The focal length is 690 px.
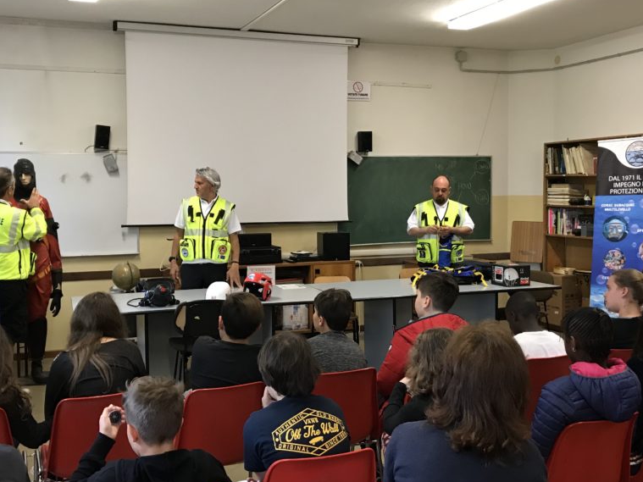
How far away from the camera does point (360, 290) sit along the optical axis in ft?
17.9

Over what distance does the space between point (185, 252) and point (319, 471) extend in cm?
385

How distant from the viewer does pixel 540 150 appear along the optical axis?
856cm

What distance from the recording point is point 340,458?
2126 mm

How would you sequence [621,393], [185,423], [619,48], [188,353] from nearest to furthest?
[621,393], [185,423], [188,353], [619,48]

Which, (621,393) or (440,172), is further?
(440,172)

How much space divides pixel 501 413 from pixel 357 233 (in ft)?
21.6

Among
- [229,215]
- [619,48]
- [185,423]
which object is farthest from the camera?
[619,48]

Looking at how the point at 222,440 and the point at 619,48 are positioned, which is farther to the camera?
the point at 619,48

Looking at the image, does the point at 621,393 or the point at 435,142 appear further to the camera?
the point at 435,142

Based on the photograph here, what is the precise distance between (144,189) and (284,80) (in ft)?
6.32

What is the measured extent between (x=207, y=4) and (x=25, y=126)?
7.04 ft

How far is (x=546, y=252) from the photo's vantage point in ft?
27.7

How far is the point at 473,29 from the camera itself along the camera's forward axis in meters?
7.34

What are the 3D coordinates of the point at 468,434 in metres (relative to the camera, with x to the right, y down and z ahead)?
(0.33, 0.43, 1.53)

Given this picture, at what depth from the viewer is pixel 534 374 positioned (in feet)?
10.7

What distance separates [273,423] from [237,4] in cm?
482

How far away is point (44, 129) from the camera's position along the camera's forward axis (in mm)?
6703

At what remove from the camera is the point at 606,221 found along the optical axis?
6.20 meters

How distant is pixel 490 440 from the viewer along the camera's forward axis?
1.52 m

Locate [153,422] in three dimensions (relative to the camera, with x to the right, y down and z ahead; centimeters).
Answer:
(-46, 50, 191)

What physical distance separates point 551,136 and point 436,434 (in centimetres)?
758

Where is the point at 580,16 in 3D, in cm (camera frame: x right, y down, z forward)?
(261, -226, 686)
